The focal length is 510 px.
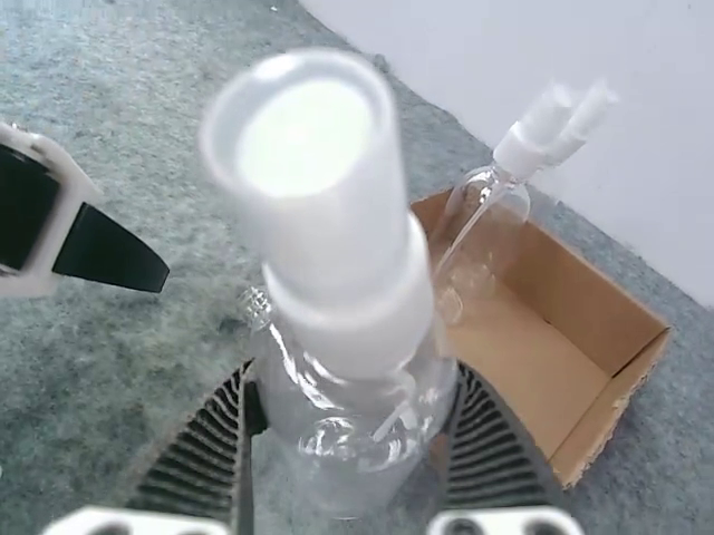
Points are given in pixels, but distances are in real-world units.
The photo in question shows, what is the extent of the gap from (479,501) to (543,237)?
30.0 centimetres

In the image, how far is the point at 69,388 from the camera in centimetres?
23.3

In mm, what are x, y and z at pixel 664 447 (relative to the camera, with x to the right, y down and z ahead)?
(208, 121, 338)

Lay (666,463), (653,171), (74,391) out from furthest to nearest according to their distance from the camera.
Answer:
(653,171)
(666,463)
(74,391)

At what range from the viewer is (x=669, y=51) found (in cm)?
41.4

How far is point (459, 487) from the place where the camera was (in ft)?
0.29

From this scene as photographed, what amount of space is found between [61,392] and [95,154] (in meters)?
0.20

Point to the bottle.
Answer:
(335, 290)

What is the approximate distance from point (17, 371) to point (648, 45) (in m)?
0.50

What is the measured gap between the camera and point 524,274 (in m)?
0.38

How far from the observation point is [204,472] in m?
0.09

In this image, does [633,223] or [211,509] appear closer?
[211,509]

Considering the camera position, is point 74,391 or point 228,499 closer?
point 228,499

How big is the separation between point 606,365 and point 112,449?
1.035ft

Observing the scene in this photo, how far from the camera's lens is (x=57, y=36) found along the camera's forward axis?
1.484 feet

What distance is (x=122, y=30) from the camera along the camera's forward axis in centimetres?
48.8

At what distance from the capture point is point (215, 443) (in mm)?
99

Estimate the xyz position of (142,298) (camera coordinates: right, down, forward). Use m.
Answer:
(-0.118, 0.018, 0.284)
